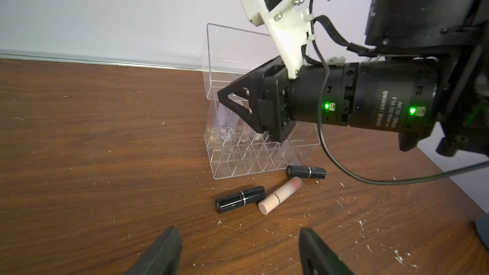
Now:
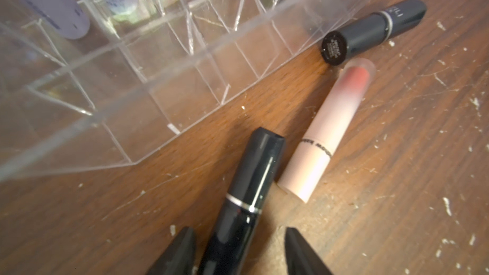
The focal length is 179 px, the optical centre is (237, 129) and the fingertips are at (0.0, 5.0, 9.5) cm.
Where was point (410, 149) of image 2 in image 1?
[321, 225]
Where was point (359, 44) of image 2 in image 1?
[297, 172]
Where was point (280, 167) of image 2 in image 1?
[261, 198]
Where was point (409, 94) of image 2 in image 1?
[323, 203]
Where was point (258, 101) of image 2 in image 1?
[259, 178]
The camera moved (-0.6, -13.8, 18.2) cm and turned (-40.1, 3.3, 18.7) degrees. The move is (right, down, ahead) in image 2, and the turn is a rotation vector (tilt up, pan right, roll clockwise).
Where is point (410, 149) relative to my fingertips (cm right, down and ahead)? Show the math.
Match in image 1: (321, 225)
Lens distortion: small
Without the rotation = (321, 225) rotated by (40.1, -3.3, -18.7) degrees = (308, 65)
Parallax in x = 308 - 410 = -102 px
Pixels from centre = 308 - 237 = 71 px
Depth = (focal length * move right - pixels from centre * move ahead) / parallax = (179 * (-0.6) - 71 * 18.2) / (-102) = (-107.4 - 1292.2) / (-102) = -1399.6 / (-102) = 13.7 cm
Right of the camera = (x - centre x) * depth / focal length = (410 - 237) * 13.7 / 179 = 13.2 cm
Down from the camera = (y - centre y) * depth / focal length = (149 - 129) * 13.7 / 179 = 1.5 cm
From the fingertips = (right, down, depth) - fingertips = (13.2, 1.5, 13.7) - (0.0, 5.0, 9.5) = (13.2, -3.5, 4.2) cm
Would the fingertips close on that exact spot? no
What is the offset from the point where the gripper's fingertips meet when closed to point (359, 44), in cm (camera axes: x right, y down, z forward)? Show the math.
Match in image 1: (297, 172)
Lens distortion: small
Without the rotation = (297, 172) rotated by (40.1, -3.3, -18.7) degrees = (281, 18)
Parallax in x = 281 - 359 = -78 px
Pixels from centre = 281 - 237 = 44 px
Depth = (focal length * move right - pixels from centre * move ahead) / parallax = (179 * (-0.6) - 44 * 18.2) / (-78) = (-107.4 - 800.8) / (-78) = -908.2 / (-78) = 11.6 cm
Right of the camera: about 7.9 cm
Down from the camera: about -5.2 cm
From the fingertips = (right, down, depth) - fingertips = (7.9, -5.2, 11.6) - (0.0, 5.0, 9.5) = (7.9, -10.2, 2.1) cm
Would the fingertips close on that exact spot? no
